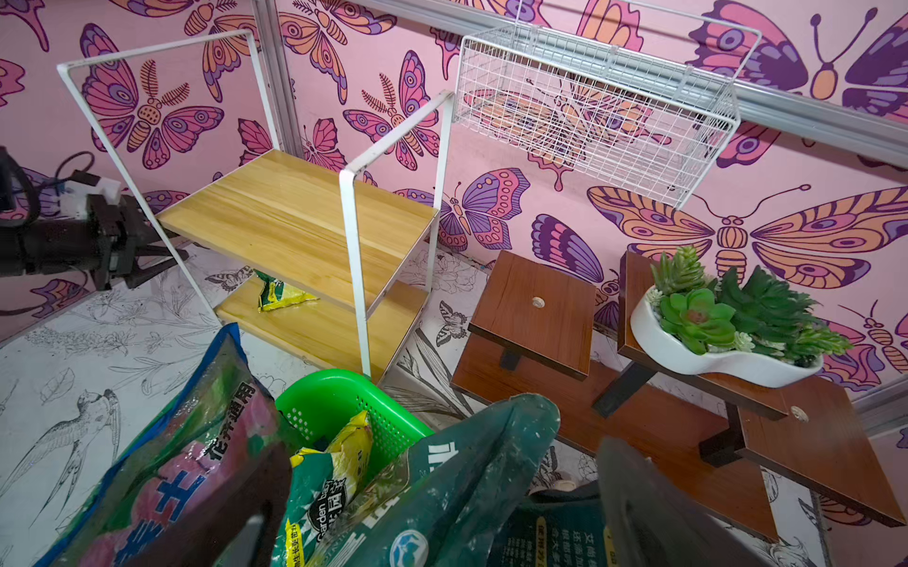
<question>sideways offset the green basket seen at x=338, y=388 vs gripper
A) 13.7 cm right
B) 13.7 cm left</question>
<answer>B</answer>
<question>57 cm forward along the gripper axis — would that still leave it short of the green basket seen at x=338, y=388?
A) Yes
B) No</question>
<answer>B</answer>
